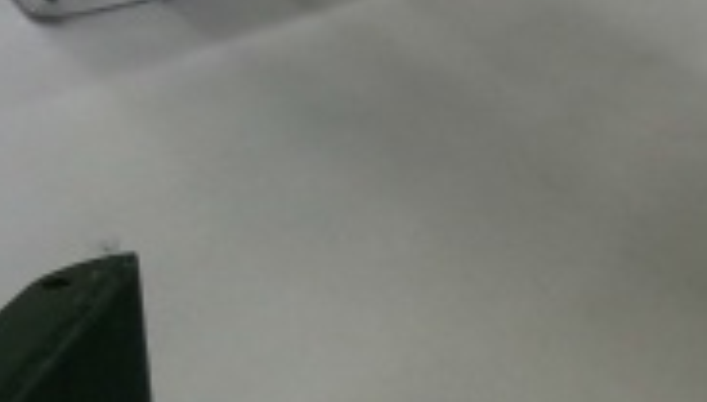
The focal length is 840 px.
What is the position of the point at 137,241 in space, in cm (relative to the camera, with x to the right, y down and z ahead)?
(-5.2, 1.0, 20.5)

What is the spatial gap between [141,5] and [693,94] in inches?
7.97

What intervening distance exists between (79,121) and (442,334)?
11.4 centimetres

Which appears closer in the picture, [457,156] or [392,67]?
[457,156]

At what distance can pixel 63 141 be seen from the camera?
225mm

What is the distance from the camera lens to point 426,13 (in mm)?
316

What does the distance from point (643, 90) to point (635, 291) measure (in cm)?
10.7

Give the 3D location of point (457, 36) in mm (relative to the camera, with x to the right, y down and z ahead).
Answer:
(39, -60, 309)

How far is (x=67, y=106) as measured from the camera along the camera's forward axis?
236 millimetres

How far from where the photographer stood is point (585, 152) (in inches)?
10.70

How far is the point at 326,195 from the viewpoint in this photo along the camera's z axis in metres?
0.232

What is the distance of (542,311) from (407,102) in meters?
0.087

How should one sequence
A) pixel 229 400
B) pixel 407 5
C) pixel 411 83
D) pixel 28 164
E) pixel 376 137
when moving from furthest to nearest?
1. pixel 407 5
2. pixel 411 83
3. pixel 376 137
4. pixel 28 164
5. pixel 229 400

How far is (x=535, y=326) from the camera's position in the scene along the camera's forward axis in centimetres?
21.1

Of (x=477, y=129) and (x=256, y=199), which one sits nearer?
(x=256, y=199)

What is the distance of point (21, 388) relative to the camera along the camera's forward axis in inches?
2.71

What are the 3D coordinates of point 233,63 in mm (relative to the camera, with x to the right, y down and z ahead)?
(-37, -43, 267)

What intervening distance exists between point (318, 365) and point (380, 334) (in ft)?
0.061

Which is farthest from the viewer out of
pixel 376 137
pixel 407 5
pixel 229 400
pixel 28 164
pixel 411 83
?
pixel 407 5

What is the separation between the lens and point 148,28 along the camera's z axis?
271 millimetres

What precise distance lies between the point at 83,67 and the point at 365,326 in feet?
0.383

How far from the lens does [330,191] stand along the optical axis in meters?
0.233

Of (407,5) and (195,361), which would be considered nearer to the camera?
(195,361)
